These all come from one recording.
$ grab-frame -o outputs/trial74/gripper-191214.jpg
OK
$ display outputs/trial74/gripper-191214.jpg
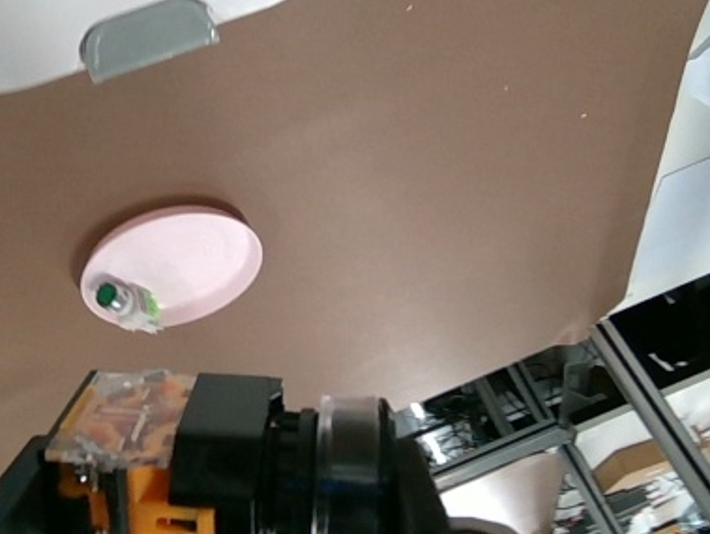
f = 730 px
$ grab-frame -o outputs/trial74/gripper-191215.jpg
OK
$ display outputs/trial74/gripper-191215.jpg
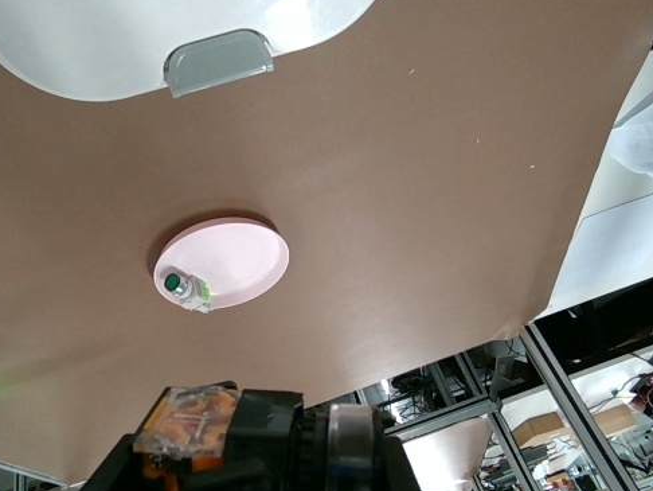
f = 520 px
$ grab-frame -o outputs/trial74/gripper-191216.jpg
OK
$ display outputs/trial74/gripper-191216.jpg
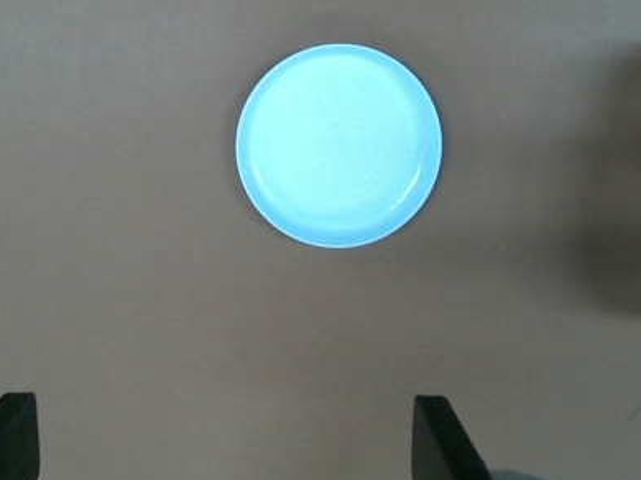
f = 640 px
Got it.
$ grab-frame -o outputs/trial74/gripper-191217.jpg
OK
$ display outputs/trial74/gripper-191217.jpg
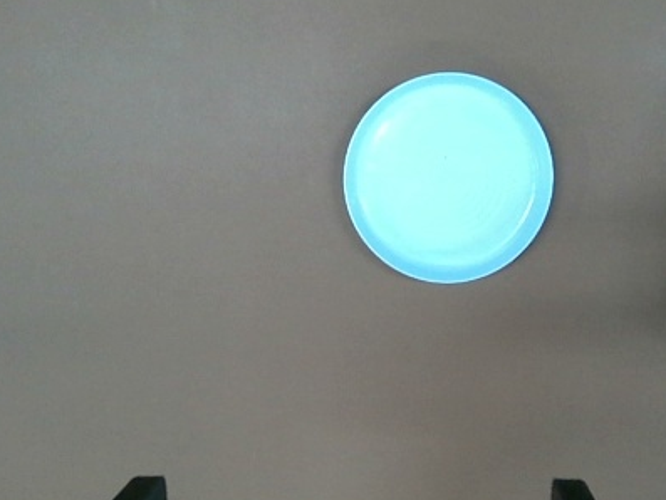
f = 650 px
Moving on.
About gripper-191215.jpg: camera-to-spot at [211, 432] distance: 14 cm.
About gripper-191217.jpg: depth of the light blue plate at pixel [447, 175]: 59 cm.
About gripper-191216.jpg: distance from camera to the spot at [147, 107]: 58 cm.
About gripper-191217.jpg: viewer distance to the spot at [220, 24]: 60 cm.
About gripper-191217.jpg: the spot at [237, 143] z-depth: 61 cm.
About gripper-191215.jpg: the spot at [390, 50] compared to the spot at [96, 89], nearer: The spot at [96, 89].
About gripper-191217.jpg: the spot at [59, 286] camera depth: 66 cm.
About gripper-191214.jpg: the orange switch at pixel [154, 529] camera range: 13 cm.
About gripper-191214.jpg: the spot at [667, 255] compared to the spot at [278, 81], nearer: The spot at [278, 81].
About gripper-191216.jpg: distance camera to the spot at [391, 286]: 63 cm.
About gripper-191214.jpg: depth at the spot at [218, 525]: 13 cm.
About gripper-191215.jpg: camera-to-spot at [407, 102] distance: 59 cm.
